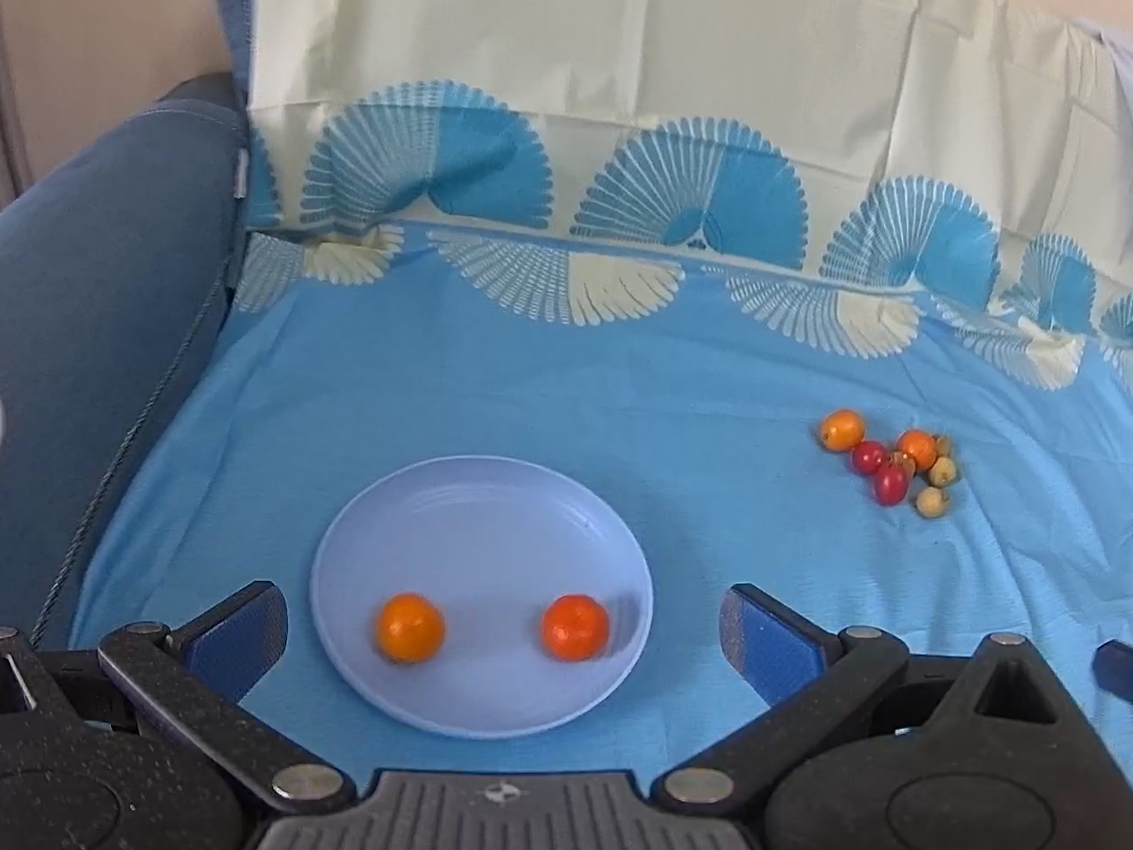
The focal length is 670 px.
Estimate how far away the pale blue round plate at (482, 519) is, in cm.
38.2
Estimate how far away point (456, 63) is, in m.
0.575
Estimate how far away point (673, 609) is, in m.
0.392
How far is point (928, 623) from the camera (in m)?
0.382
